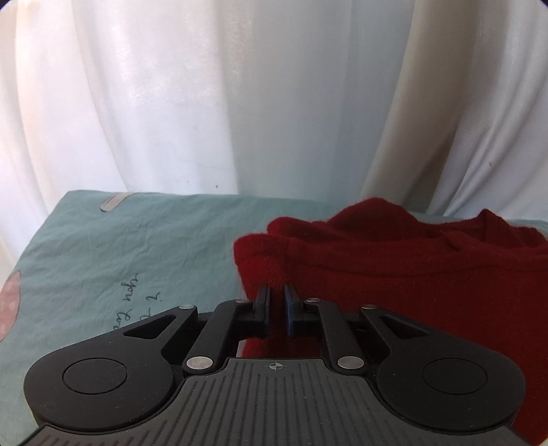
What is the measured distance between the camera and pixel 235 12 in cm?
20.8

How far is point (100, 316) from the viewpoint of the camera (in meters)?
0.21

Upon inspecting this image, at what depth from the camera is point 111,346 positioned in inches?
2.33

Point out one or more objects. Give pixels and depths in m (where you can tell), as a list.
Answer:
- teal sheet [154, 247]: 0.271 m
- dark red knit garment [411, 274]
- white curtain [274, 103]: 0.285 m

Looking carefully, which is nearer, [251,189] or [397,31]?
[397,31]

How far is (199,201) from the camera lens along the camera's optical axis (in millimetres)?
321

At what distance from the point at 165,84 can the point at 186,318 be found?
1.006ft

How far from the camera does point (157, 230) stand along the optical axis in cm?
28.8

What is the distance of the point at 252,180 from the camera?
36.6cm

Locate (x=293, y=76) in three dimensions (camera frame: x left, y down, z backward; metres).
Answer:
(-0.023, -0.170, -0.257)

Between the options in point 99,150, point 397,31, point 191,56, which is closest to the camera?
point 397,31

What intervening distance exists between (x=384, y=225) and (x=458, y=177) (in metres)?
0.16

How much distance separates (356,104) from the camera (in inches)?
10.54

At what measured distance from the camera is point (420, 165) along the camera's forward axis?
0.923 ft

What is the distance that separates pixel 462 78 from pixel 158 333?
1.121 feet

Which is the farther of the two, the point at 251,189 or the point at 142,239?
the point at 251,189

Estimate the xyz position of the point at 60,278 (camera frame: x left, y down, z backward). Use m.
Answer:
(0.268, 0.065, -0.237)

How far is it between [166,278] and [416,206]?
33.8 centimetres
